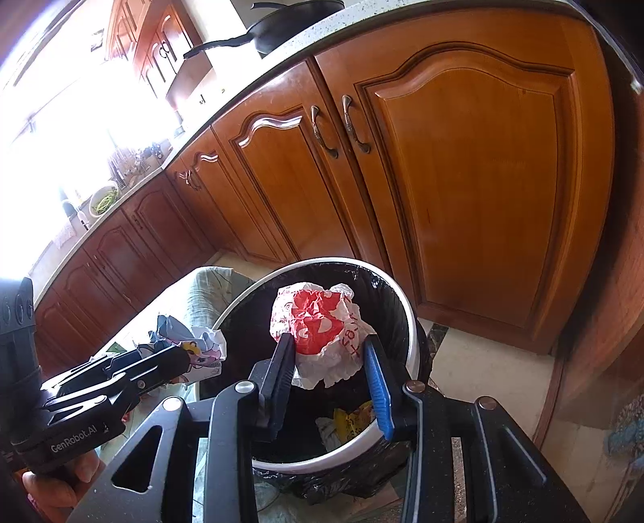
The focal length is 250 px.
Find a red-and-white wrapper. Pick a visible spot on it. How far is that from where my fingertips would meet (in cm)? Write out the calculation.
Where the fingertips would meet: pixel (329, 344), depth: about 12.9 cm
Red-and-white wrapper: pixel (323, 320), depth: about 11.9 cm
Forward = object depth - fingertip depth = 11.9 - 12.9 = -1.0 cm
Right of the fingertips: about -0.3 cm
Down from the fingertips: about -1.5 cm
Total distance = sqrt(forward^2 + right^2 + down^2) = sqrt((-1.0)^2 + (-0.3)^2 + (-1.5)^2) = 1.8 cm
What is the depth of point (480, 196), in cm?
31.8
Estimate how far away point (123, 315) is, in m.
1.164
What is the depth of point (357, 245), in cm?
61.4
